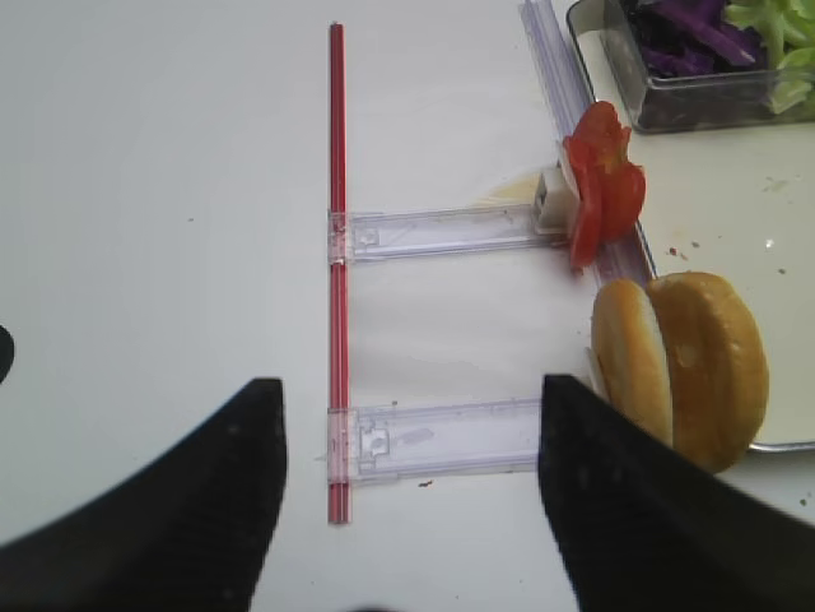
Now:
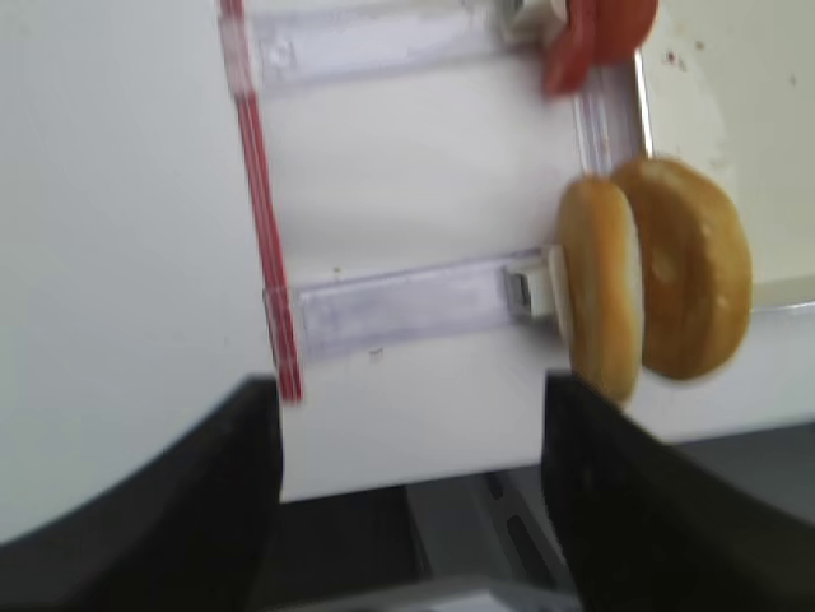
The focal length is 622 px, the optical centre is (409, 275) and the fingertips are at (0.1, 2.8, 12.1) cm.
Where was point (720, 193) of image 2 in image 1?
[714, 276]
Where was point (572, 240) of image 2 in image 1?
[601, 329]
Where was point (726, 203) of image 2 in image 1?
[722, 280]
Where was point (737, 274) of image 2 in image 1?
[744, 326]
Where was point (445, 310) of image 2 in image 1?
[492, 445]
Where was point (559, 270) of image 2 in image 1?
[593, 366]
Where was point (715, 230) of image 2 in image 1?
[714, 295]
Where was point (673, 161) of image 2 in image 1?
[676, 272]
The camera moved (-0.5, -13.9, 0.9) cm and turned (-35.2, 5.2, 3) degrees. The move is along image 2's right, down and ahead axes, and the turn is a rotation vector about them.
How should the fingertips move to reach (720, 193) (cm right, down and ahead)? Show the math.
In image 1: (714, 276)
Lens distortion: small
Without the rotation = (714, 276) rotated by (35.2, -5.2, -3) degrees = (693, -172)
Parallax in y = -172 - 193 = -365 px
Pixels from centre = -172 - 275 = -447 px
Depth = (focal length · move down - pixels from centre · move ahead) / parallax = (622 · (-13.9) - (-447) · 0.9) / (-365) = (-8645.8 - (-402.3)) / (-365) = -8243.5 / (-365) = 22.6 cm
Right of the camera = (x - centre x) · depth / focal length = (720 - 409) · 22.6 / 622 = 11.3 cm
Down from the camera = (y - centre y) · depth / focal length = (193 - 275) · 22.6 / 622 = -3.0 cm
Offset = (right, down, depth) - fingertips = (11.3, -3.0, 22.6) - (0.1, 2.8, 12.1) = (11.2, -5.8, 10.5) cm
Between the fingers? no
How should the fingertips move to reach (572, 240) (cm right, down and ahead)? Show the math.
In image 1: (601, 329)
Lens distortion: small
Without the rotation = (601, 329) rotated by (35.2, -5.2, -3) degrees = (555, -94)
Parallax in y = -94 - 240 = -334 px
Pixels from centre = -94 - 275 = -369 px
Depth = (focal length · move down - pixels from centre · move ahead) / parallax = (622 · (-13.9) - (-369) · 0.9) / (-334) = (-8645.8 - (-332.1)) / (-334) = -8313.7 / (-334) = 24.9 cm
Right of the camera = (x - centre x) · depth / focal length = (572 - 409) · 24.9 / 622 = 6.5 cm
Down from the camera = (y - centre y) · depth / focal length = (240 - 275) · 24.9 / 622 = -1.4 cm
Offset = (right, down, depth) - fingertips = (6.5, -1.4, 24.9) - (0.1, 2.8, 12.1) = (6.4, -4.2, 12.8) cm
Between the fingers? no
